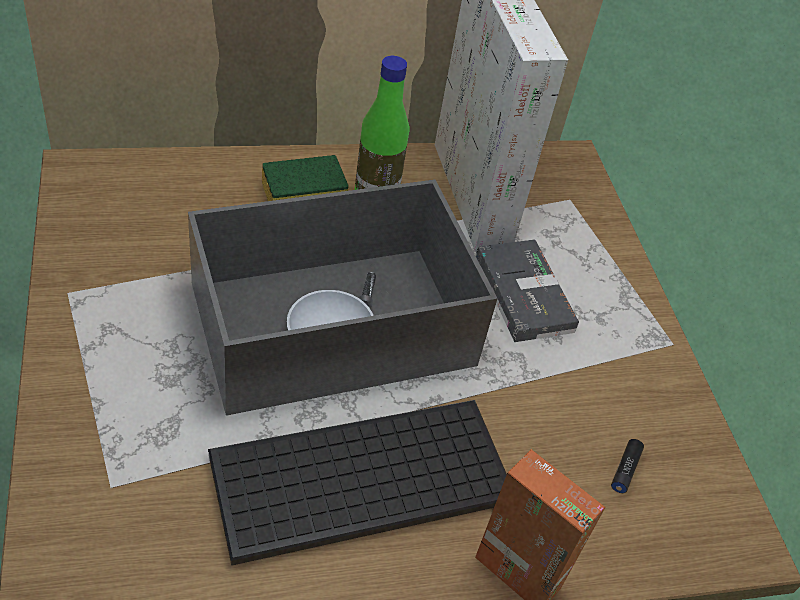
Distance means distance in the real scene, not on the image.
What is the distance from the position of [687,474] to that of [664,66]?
2.031 metres

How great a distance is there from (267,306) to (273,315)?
1.6 centimetres

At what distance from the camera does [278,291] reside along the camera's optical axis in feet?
3.846

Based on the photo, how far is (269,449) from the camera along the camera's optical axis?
3.293 feet

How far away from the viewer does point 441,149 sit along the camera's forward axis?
1374mm

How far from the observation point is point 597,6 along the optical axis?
1432mm

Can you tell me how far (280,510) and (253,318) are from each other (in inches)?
10.51

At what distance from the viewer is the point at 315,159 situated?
1299 mm

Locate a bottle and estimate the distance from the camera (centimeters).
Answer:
(384, 130), 117.4 centimeters

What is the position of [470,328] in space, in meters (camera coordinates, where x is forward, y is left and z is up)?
(1.073, -0.079, -0.032)

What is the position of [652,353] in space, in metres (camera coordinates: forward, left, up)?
(1.185, -0.312, -0.066)

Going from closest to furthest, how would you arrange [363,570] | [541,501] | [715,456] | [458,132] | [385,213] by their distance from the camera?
[541,501]
[363,570]
[715,456]
[385,213]
[458,132]

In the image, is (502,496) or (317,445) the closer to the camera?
(502,496)

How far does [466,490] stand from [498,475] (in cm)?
4.2

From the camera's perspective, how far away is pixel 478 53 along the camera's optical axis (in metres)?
1.187

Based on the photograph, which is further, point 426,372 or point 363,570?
point 426,372

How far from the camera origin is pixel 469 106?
4.060 ft

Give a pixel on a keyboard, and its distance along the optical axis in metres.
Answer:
(354, 480), 0.991 metres

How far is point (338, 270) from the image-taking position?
120.8 cm
